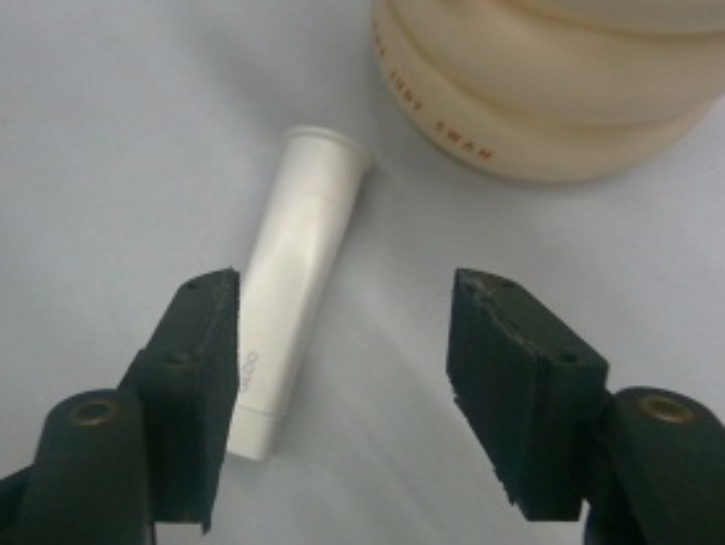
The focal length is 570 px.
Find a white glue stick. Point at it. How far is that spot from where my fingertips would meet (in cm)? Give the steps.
Where the fingertips would meet: pixel (341, 314), depth ~ 11.2 cm
White glue stick: pixel (327, 162), depth ~ 15.4 cm
Forward = object depth - fingertip depth = 15.4 - 11.2 = 4.2 cm
Right of the fingertips ~ 0.0 cm
Down from the fingertips ~ -3.8 cm
Distance = sqrt(forward**2 + right**2 + down**2) = sqrt(4.2**2 + 0.0**2 + (-3.8)**2) = 5.7 cm
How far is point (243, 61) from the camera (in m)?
0.19
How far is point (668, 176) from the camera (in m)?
0.17
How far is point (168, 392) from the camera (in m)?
0.07
